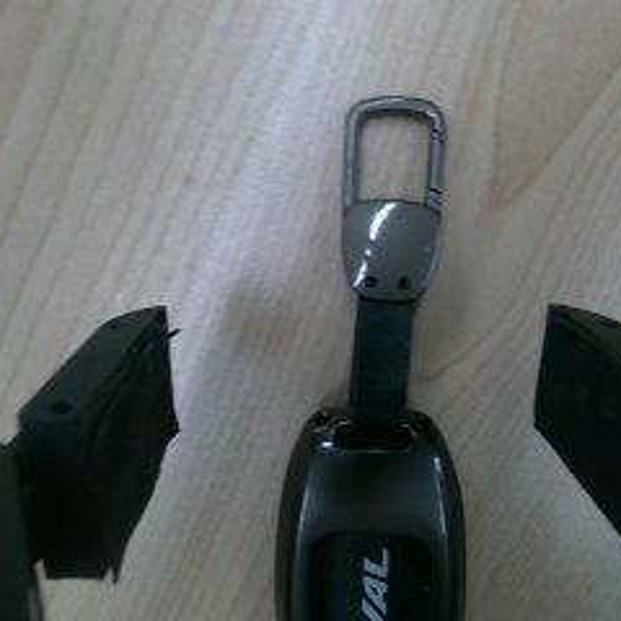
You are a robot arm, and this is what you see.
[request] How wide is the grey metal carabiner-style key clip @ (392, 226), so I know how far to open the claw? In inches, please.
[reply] ~0.8 inches
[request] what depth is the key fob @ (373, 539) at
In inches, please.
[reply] ~4.5 inches
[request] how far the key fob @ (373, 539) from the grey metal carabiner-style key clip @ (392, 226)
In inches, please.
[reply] ~2.5 inches
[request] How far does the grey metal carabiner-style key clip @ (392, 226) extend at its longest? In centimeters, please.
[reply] ~4.3 centimeters
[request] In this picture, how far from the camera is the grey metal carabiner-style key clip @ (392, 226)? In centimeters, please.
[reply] ~11.6 centimeters
